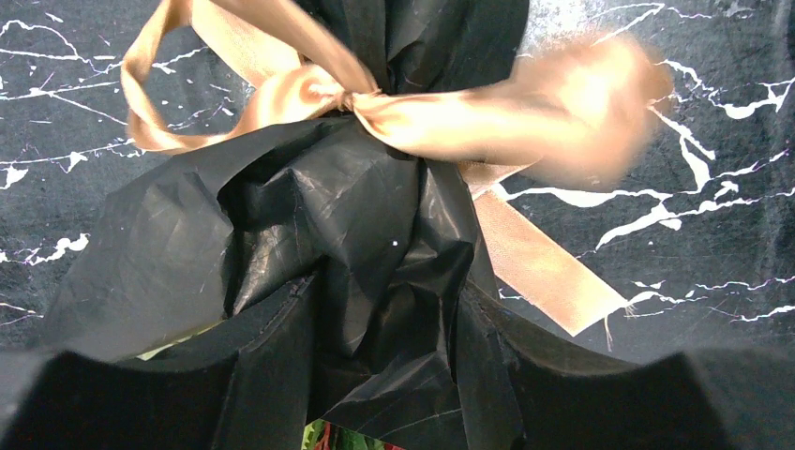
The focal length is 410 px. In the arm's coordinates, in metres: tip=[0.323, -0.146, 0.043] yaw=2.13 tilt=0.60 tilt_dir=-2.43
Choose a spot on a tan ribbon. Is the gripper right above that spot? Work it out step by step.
Tan ribbon: at (562, 116)
Going straight down, the gripper lands at: (383, 277)
Offset right in the picture ~ 0.051 m
Offset up in the picture ~ 0.058 m
Picture right, in the arm's axes = (cos(yaw), sin(yaw)) = (cos(2.13), sin(2.13)) = (-0.531, 0.848)
Picture up, in the arm's axes = (-sin(yaw), cos(yaw)) = (-0.848, -0.531)
Move = offset right * picture right + offset up * picture up = 0.051 * (-0.531, 0.848) + 0.058 * (-0.848, -0.531) = (-0.076, 0.012) m
Target = tip + move = (0.323, -0.146) + (-0.076, 0.012) = (0.247, -0.134) m
Distance to move = sqrt((-0.076)**2 + 0.012**2) = 0.077 m
Lined up (within 0.02 m)? 0.077 >= 0.02, so no
